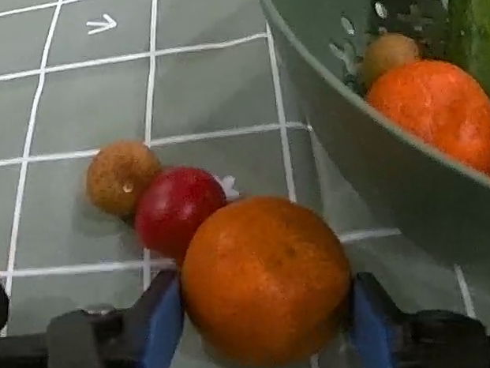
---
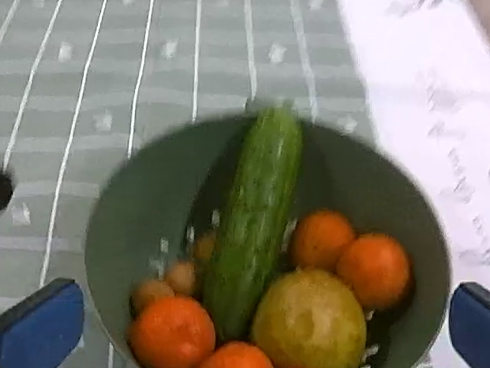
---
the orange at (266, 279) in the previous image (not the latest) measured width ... 39 mm
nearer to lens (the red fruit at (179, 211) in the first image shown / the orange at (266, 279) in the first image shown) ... the orange
